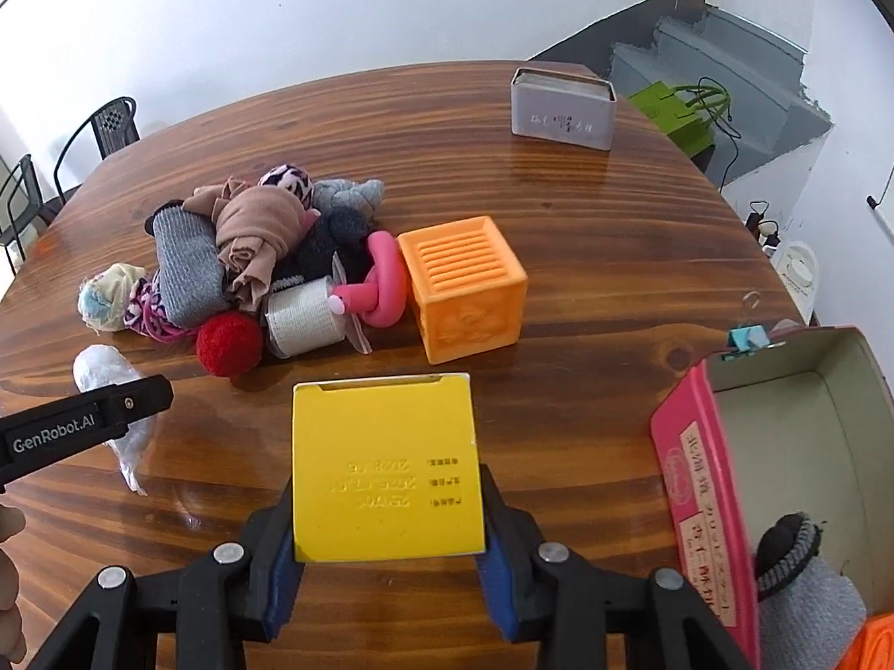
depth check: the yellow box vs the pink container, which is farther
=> The pink container is more distant.
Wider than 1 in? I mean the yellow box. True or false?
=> True.
